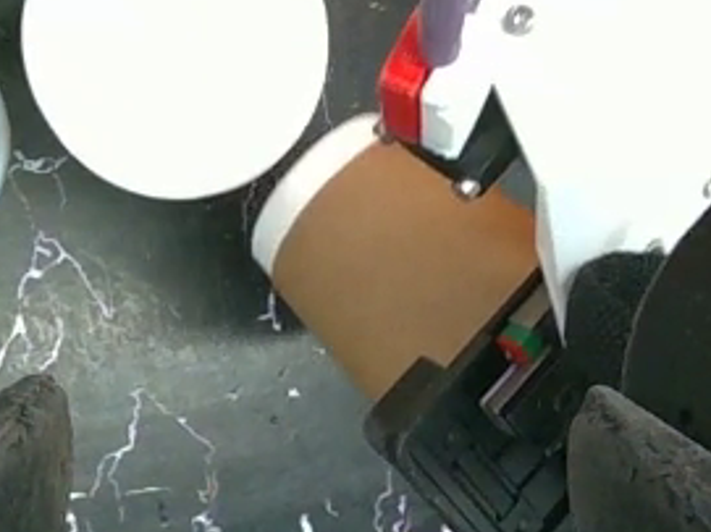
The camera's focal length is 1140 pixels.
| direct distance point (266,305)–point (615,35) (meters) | 0.25 |
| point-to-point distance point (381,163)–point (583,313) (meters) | 0.12 |
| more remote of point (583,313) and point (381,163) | point (381,163) |
